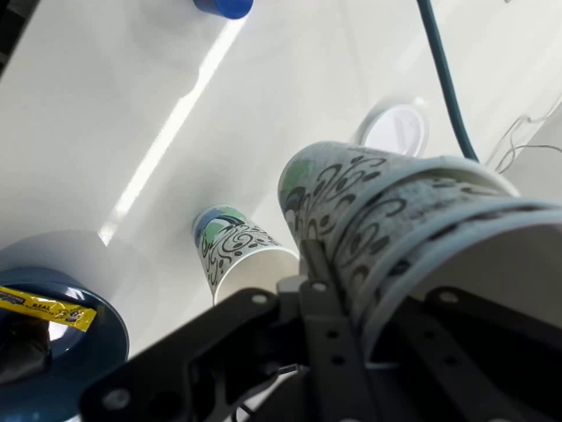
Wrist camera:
What depth does the camera see the surface at (285, 139) at, in cm? Use a full sentence. Judging by eye, the surface at (285, 139) is 44.8 cm from the camera.
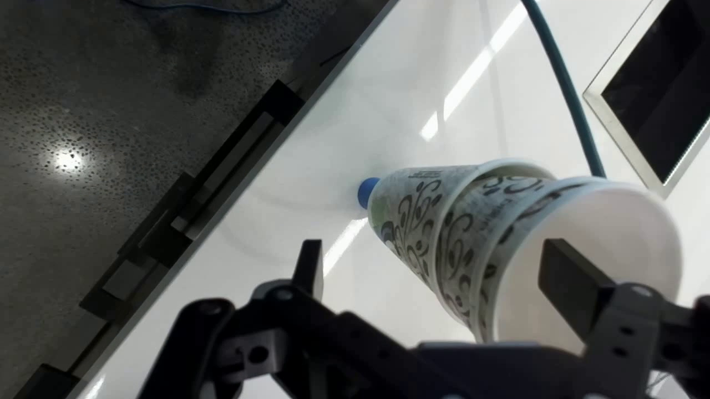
What depth does the camera see the surface at (166, 44) at, in cm? Use a full sentence. Judging by eye, the surface at (166, 44) is 104.4 cm from the camera.
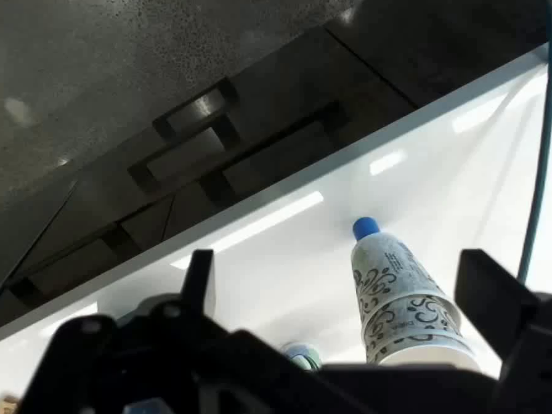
What depth does the camera see the surface at (182, 191) at, in cm? Use a full sentence. Judging by eye, the surface at (182, 191) is 69.0 cm from the camera.
